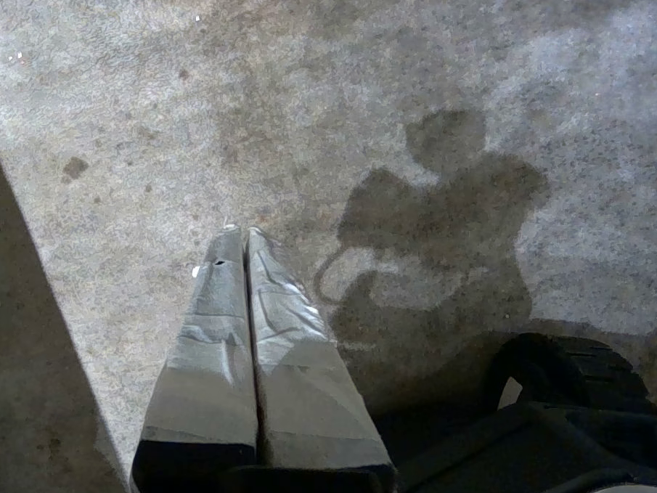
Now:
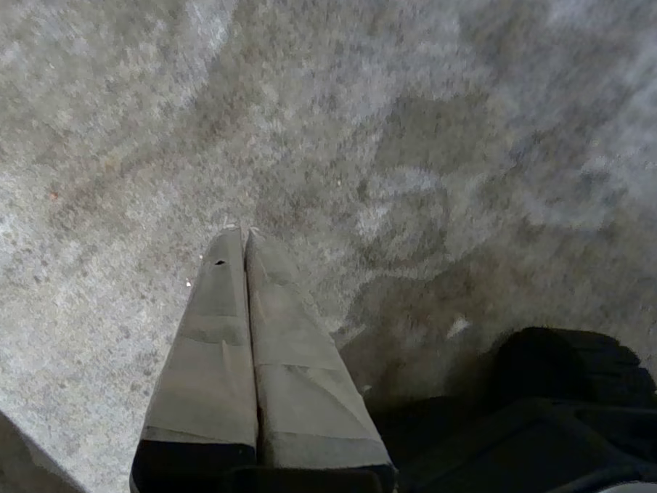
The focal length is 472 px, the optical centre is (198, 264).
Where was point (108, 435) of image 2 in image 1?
out of view
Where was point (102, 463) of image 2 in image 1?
out of view
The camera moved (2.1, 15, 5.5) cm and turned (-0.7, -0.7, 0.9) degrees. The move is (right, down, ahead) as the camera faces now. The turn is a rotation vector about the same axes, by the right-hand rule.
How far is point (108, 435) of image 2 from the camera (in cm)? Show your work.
Same point in image 1: out of view, so can't triangulate
Depth by eye ≈ 54.5 cm
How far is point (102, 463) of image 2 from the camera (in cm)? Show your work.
Same point in image 1: out of view, so can't triangulate
Depth by eye ≈ 55.7 cm
